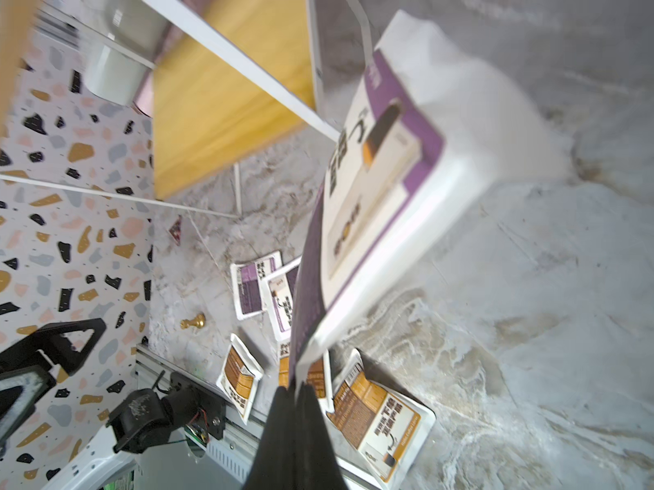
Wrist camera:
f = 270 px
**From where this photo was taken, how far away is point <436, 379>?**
12.6 in or so.

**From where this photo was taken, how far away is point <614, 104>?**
10.2 in or so.

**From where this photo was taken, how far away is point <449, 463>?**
12.3 in or so.

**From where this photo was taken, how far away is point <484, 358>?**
11.8 in or so.

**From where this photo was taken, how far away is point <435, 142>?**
2.2 in or so.

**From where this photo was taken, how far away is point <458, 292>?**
12.4 in or so.

